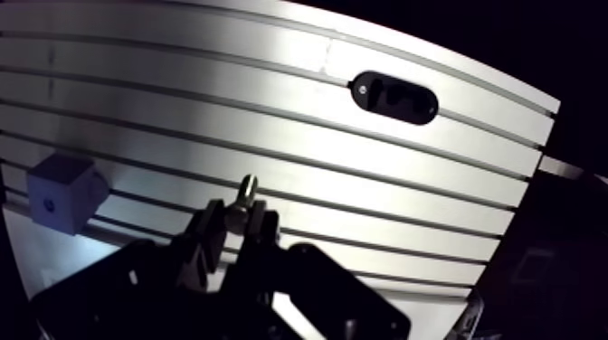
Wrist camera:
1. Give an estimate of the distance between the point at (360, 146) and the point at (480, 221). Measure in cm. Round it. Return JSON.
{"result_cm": 22}
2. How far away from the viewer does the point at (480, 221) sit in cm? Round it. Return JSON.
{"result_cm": 45}
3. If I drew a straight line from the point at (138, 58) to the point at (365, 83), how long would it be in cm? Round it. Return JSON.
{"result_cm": 26}
